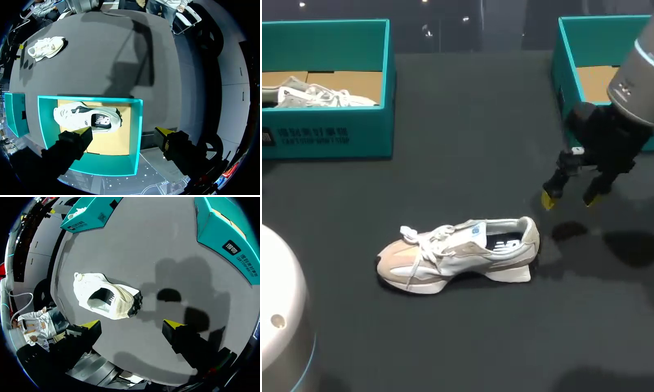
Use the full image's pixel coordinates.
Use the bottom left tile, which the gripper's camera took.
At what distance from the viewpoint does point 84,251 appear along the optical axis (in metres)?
0.366

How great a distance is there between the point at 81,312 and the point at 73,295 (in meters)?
0.105

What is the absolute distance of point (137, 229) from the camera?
0.843 feet

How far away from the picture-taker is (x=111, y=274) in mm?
301

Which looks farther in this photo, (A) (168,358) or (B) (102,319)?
(B) (102,319)

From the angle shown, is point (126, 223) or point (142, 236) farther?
point (126, 223)

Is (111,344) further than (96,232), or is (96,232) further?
(96,232)

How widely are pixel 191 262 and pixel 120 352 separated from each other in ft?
1.373

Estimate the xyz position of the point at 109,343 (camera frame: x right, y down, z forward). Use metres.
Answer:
(-0.095, 0.226, 0.316)

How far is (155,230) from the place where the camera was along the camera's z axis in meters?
0.234

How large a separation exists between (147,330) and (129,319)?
72mm

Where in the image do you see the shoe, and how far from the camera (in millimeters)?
[106, 299], 310 millimeters

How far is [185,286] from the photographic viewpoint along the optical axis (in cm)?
20.8

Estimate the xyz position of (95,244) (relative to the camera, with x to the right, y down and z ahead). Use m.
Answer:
(-0.167, -0.217, 0.336)

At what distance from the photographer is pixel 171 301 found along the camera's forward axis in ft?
0.740

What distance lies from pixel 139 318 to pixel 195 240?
322mm

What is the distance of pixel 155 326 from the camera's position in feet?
0.798

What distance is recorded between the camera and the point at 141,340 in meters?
0.260
